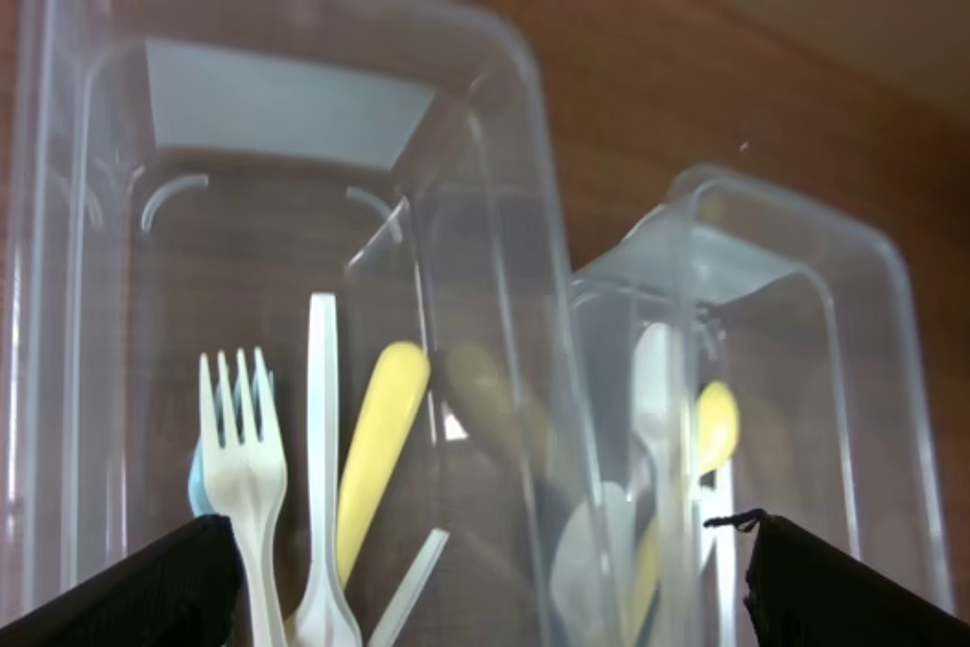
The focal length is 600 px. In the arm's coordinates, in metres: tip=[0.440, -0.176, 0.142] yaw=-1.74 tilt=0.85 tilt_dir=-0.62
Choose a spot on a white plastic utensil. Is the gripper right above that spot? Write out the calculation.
White plastic utensil: at (325, 623)
Where the gripper would land: (319, 523)
Gap right in the image ~ 0.006 m
Gap up in the image ~ -0.035 m
Image right, in the arm's axes = (cos(yaw), sin(yaw)) = (cos(-1.74), sin(-1.74)) = (-0.168, -0.986)
Image up, in the arm's axes = (-sin(yaw), cos(yaw)) = (0.986, -0.168)
Move = gap right * image right + gap up * image up = 0.006 * (-0.168, -0.986) + (-0.035) * (0.986, -0.168) = (-0.036, 0.000) m
Goal = tip + move = (0.440, -0.176) + (-0.036, 0.000) = (0.404, -0.176) m
Distance to move = sqrt((-0.036)**2 + 0.000**2) = 0.036 m
Lined up (within 0.02 m)? 0.036 >= 0.02, so no
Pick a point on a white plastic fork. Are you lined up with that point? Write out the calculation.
White plastic fork: at (244, 463)
Where the gripper would land: (319, 523)
Gap right in the image ~ -0.028 m
Gap up in the image ~ 0.020 m
Image right, in the arm's axes = (cos(yaw), sin(yaw)) = (cos(-1.74), sin(-1.74)) = (-0.168, -0.986)
Image up, in the arm's axes = (-sin(yaw), cos(yaw)) = (0.986, -0.168)
Move = gap right * image right + gap up * image up = -0.028 * (-0.168, -0.986) + 0.020 * (0.986, -0.168) = (0.024, 0.024) m
Goal = tip + move = (0.440, -0.176) + (0.024, 0.024) = (0.464, -0.152) m
Distance to move = sqrt(0.024**2 + 0.024**2) = 0.034 m
Lined up (within 0.02 m)? 0.034 >= 0.02, so no
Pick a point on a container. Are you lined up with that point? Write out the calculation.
Container: at (277, 150)
Where the gripper would land: (319, 523)
Gap right in the image ~ -0.030 m
Gap up in the image ~ 0.142 m
Image right, in the arm's axes = (cos(yaw), sin(yaw)) = (cos(-1.74), sin(-1.74)) = (-0.168, -0.986)
Image up, in the arm's axes = (-sin(yaw), cos(yaw)) = (0.986, -0.168)
Move = gap right * image right + gap up * image up = -0.030 * (-0.168, -0.986) + 0.142 * (0.986, -0.168) = (0.145, 0.006) m
Goal = tip + move = (0.440, -0.176) + (0.145, 0.006) = (0.585, -0.170) m
Distance to move = sqrt(0.145**2 + 0.006**2) = 0.145 m
Lined up (within 0.02 m)? 0.145 >= 0.02, so no
